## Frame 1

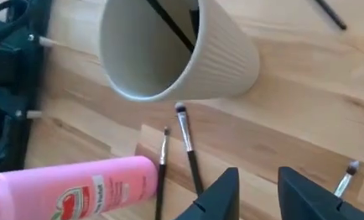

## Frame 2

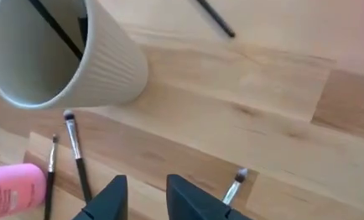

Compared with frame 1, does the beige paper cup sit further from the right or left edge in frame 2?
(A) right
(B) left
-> (A) right
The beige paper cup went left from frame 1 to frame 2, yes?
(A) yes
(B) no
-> (A) yes
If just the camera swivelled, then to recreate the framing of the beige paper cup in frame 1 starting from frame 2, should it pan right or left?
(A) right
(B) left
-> (B) left
